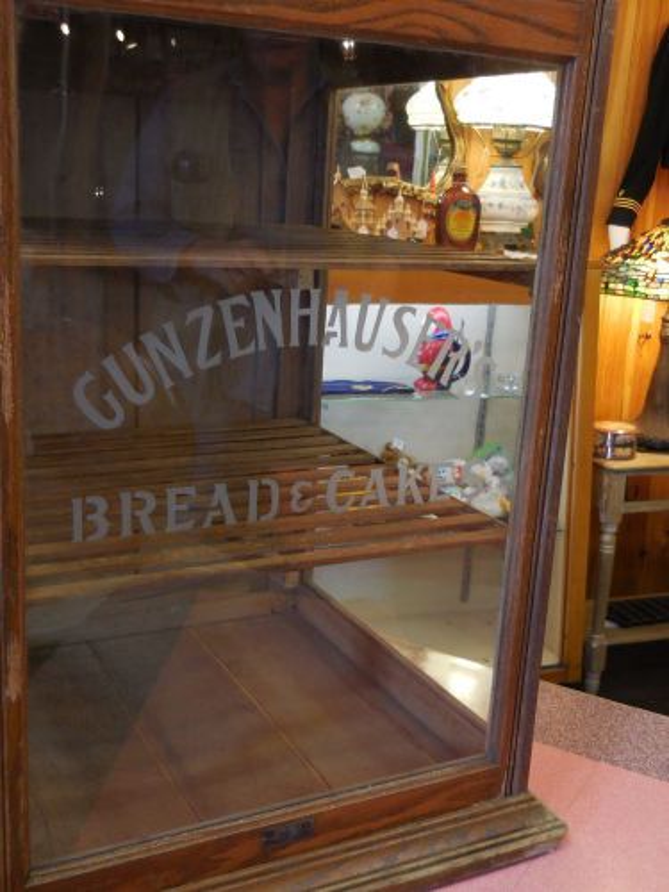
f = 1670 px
What's the depth to the amber glass jar? (in feet) Roughly is fine.
=> 11 ft
Depth to pixel (x=122, y=710), please. (in feet) Roughly is fine.
=> 11 ft
I'm wondering how far the small figurine at (x=437, y=350) is from the amber glass jar at (x=459, y=214). (in feet) Roughly is fine.
=> 1 ft
Find the distance between pixel (x=181, y=211) and the camera. (in feet) Roughly is fine.
=> 11 ft
Straight-line distance, pixel (x=93, y=477) to pixel (x=181, y=211)? (in feet) Roughly is fine.
=> 2 ft
